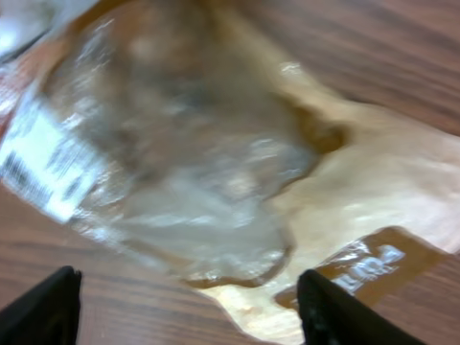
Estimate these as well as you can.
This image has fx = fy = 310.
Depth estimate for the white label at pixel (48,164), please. Around 4.4 inches.
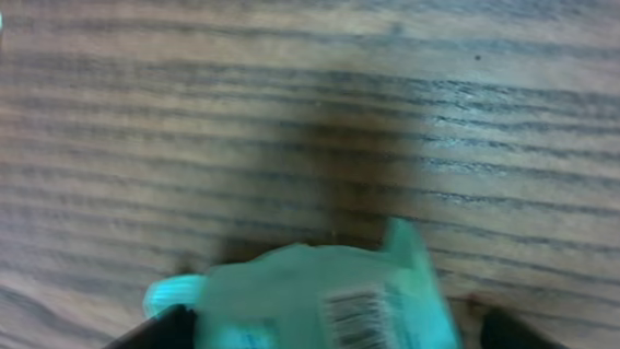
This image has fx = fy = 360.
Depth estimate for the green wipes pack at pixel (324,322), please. Around 3.3 inches.
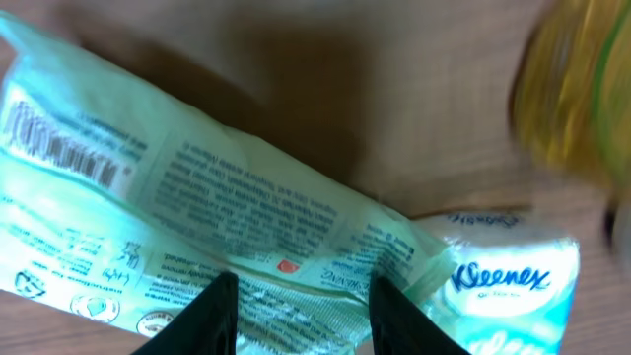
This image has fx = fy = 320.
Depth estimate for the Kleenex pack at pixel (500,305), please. Around 3.9 inches.
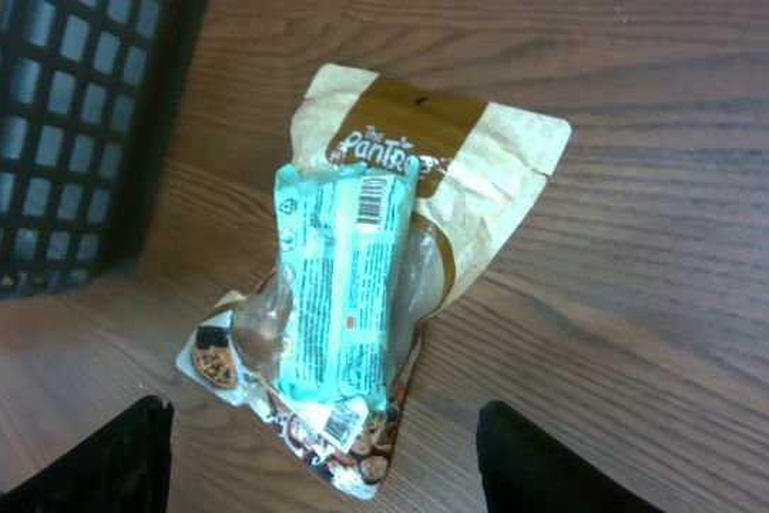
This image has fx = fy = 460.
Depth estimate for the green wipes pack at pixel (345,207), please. Around 9.0 inches.
